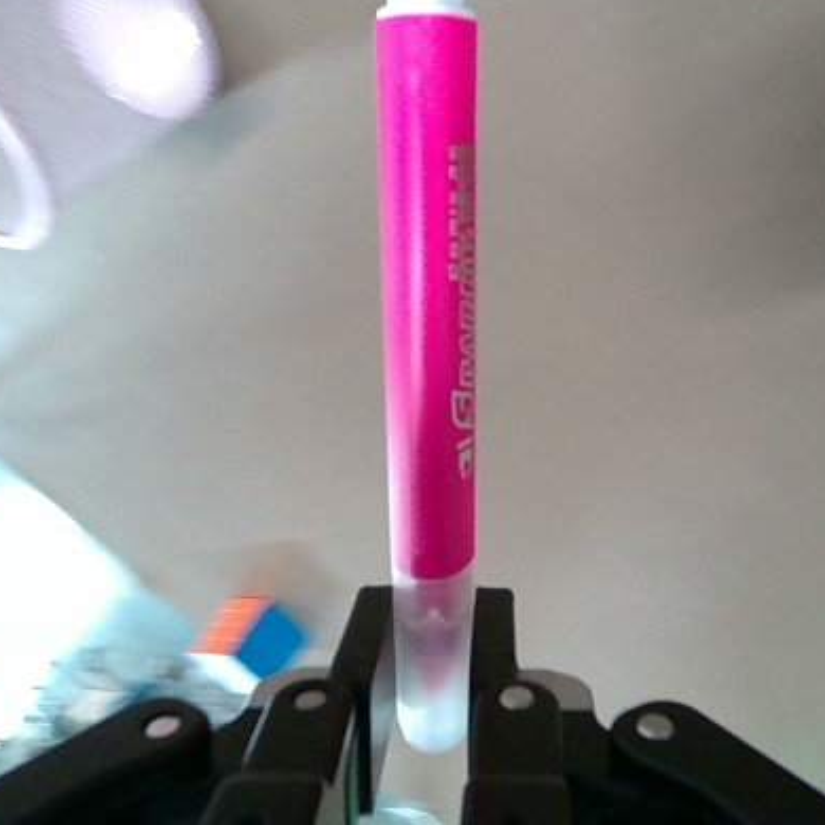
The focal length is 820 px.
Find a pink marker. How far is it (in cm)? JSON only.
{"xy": [432, 278], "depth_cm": 12.1}
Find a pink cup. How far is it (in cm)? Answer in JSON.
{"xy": [9, 79], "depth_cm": 25.8}
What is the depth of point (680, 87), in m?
0.252
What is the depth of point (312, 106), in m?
0.321
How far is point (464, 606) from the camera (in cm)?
14.6
